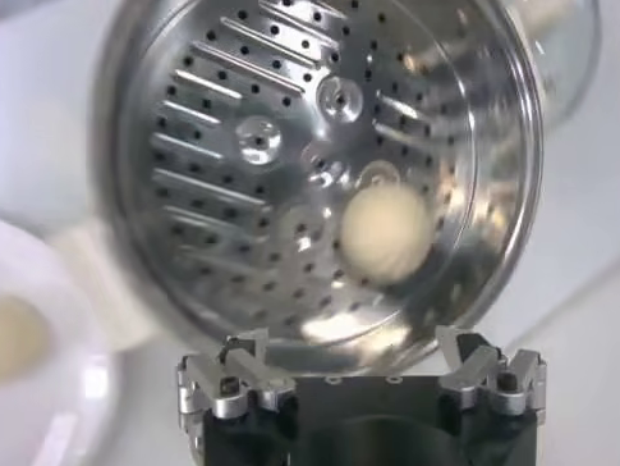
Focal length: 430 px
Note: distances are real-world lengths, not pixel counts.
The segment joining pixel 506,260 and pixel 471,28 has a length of 177 millimeters.
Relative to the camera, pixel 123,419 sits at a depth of 454 millimeters.
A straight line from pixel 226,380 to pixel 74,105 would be 383 millimeters long.
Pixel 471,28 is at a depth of 314 millimeters.
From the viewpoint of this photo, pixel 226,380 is 150 millimeters away.
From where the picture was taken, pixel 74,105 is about 426 millimeters away.
